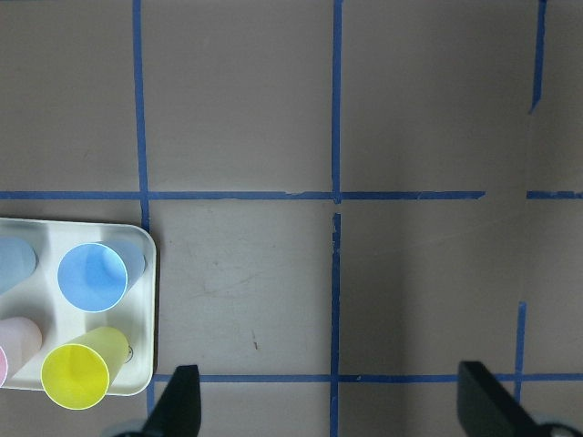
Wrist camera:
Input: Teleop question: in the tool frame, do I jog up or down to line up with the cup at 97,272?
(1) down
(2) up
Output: 1
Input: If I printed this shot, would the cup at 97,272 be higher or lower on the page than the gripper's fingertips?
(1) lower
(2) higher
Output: 2
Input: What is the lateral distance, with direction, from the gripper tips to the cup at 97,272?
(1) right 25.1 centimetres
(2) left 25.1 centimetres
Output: 2
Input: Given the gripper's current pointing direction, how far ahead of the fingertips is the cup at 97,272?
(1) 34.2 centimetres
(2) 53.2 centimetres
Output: 1
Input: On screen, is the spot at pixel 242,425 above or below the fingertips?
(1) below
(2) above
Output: 1
